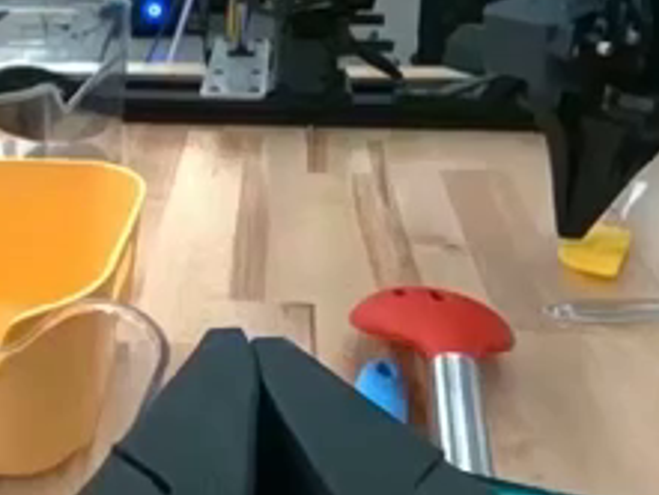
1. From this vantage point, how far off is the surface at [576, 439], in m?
0.404 meters.
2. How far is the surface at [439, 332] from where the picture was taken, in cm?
41.2 centimeters.
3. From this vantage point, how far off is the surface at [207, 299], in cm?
48.5 centimeters.
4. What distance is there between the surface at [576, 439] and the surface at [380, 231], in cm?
20.3 centimeters.
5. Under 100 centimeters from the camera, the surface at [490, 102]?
Yes.
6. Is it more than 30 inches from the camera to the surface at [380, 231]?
No.
